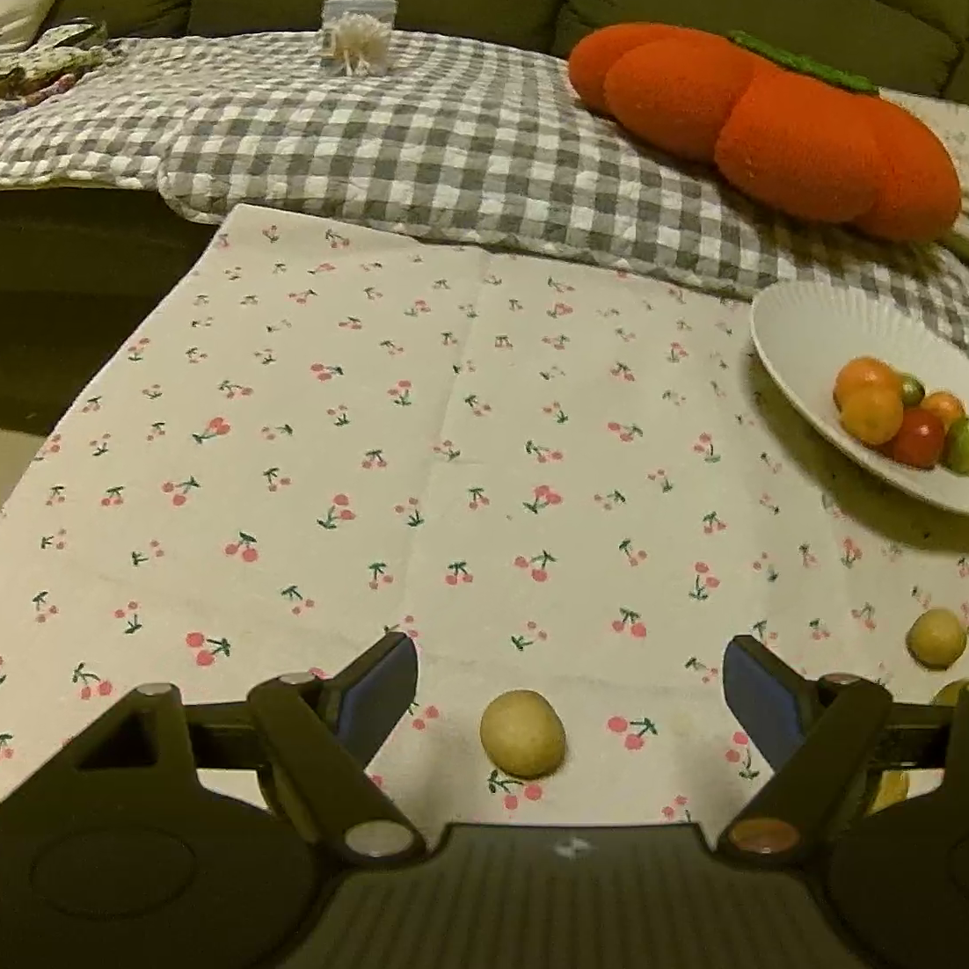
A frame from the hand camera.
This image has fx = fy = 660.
Q1. Up or down in the image: which way must the white paper plate at (806, 327) move to reach the pale yellow fruit at (523, 732)?
A1. down

Q2. Is the pale yellow fruit at (523, 732) too big across to fit between gripper fingers set to 0.5 inches? Reply YES or NO.
A2. YES

Q3. Relative to the red tomato at (919, 442), where is the white paper plate at (806, 327) along the camera's left/right, up/down and forward/back axes? I need it in inches. Count right and up and forward as positive.
A3. [-1.9, 3.1, 2.3]

Q4. Answer farther or closer: relative to the camera, which way must the pale yellow fruit at (523, 732) move to reach the red tomato at (919, 442)?
A4. farther

Q5. The pale yellow fruit at (523, 732) is the target. Which way does the red tomato at (919, 442) have to move in the image to reach it, right or left?
A5. left

